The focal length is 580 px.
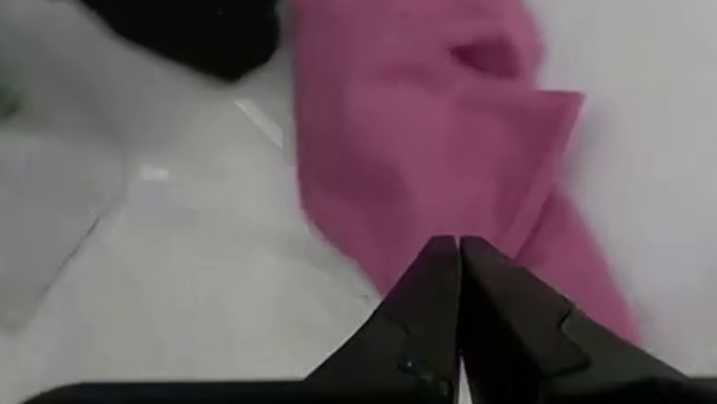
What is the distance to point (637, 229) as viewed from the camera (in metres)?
0.254

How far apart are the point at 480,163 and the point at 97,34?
31.7 centimetres

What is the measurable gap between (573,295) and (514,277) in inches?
6.43

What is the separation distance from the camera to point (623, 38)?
0.271 meters

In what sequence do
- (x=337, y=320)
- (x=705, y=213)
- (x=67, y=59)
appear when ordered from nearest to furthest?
1. (x=705, y=213)
2. (x=337, y=320)
3. (x=67, y=59)

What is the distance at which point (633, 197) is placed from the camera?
0.841 feet

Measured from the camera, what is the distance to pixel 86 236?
39.5 centimetres

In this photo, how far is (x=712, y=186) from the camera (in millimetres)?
244

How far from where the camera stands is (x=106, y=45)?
42.8 centimetres

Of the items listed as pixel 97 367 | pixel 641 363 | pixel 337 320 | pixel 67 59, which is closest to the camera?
pixel 641 363

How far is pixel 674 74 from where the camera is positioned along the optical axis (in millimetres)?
258

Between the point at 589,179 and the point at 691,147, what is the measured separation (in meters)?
0.047

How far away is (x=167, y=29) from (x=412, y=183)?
0.592ft

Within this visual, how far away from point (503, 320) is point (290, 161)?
27.4 centimetres

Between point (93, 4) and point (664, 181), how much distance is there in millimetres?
326

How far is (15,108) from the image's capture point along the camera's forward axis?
457 mm

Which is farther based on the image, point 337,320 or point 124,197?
point 124,197

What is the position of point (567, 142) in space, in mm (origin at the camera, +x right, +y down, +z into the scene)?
(93, -27, 251)

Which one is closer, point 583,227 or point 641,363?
point 641,363

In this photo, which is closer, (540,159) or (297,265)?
(540,159)

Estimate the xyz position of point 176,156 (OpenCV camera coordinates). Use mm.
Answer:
(-114, -29, 377)

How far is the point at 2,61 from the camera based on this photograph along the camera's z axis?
1.563 ft

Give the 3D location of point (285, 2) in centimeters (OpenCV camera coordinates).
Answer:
(-4.6, -12.6, 36.5)
